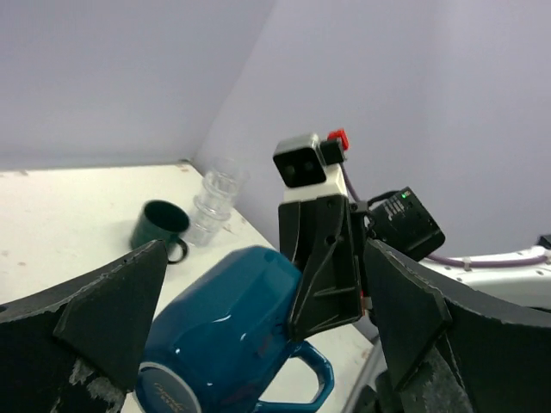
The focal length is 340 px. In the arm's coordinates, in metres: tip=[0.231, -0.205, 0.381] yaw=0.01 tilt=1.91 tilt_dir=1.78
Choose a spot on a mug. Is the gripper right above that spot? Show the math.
Mug: at (219, 344)
Spot straight below the gripper: (206, 345)
Error right in the image ≈ 0.006 m
Error up in the image ≈ 0.002 m
Image right, in the arm's axes = (cos(yaw), sin(yaw)) = (cos(0.01), sin(0.01)) = (1.000, 0.010)
Image up, in the arm's axes = (-sin(yaw), cos(yaw)) = (-0.010, 1.000)
Move = error right × image right + error up × image up = 0.006 × (1.000, 0.010) + 0.002 × (-0.010, 1.000) = (0.006, 0.002) m
New position = tip + move = (0.231, -0.205) + (0.006, 0.002) = (0.237, -0.203) m
Distance to move = √(0.006² + 0.002²) = 0.006 m
Lined up (within 0.02 m)? 0.006 < 0.02, so yes
